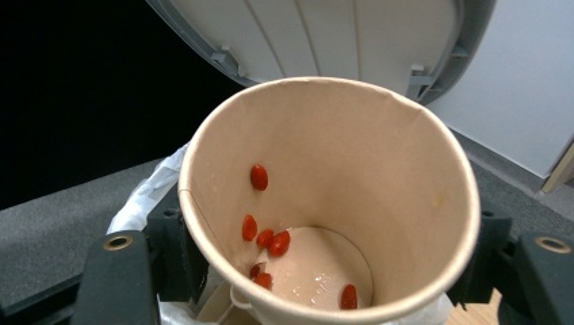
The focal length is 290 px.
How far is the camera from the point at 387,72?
0.20 metres

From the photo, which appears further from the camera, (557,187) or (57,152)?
(557,187)

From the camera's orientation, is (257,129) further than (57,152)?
No

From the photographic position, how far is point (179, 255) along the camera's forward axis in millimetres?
73

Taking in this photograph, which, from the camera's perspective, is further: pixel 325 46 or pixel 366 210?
pixel 325 46

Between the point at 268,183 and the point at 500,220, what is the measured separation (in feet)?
0.31

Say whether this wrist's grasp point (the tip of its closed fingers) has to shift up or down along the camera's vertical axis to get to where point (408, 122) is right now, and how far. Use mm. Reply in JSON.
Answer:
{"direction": "up", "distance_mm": 21}

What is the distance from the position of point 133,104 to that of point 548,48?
1.59 metres

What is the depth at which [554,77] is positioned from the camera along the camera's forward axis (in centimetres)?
112.3

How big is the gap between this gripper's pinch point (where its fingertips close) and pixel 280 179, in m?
0.04

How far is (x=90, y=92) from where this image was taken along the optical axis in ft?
3.37

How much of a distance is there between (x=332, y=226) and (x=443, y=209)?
93mm

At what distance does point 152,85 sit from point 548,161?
1.65 m

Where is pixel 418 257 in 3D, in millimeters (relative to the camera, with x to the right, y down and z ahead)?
(40, 28, 87)

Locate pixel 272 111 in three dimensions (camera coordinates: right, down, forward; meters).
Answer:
(-0.005, -0.019, 0.111)

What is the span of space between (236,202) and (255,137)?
0.087ft

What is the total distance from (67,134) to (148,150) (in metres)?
0.30

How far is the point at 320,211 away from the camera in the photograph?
166mm

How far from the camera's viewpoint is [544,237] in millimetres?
64

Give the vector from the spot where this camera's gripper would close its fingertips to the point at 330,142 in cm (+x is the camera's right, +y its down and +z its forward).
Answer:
(1.1, -1.7, 1.7)

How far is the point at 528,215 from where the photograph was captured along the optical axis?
1214 mm

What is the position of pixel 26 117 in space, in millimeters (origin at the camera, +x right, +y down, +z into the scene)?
(-887, -158, 998)

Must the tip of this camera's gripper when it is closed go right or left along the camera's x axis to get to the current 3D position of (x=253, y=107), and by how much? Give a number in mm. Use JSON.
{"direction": "left", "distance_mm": 20}

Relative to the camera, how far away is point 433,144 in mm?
86

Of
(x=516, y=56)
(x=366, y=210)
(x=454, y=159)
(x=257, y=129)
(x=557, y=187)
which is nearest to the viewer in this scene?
(x=454, y=159)

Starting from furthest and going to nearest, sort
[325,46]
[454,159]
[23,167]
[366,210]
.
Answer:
1. [23,167]
2. [325,46]
3. [366,210]
4. [454,159]

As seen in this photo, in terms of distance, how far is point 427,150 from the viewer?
0.292 ft
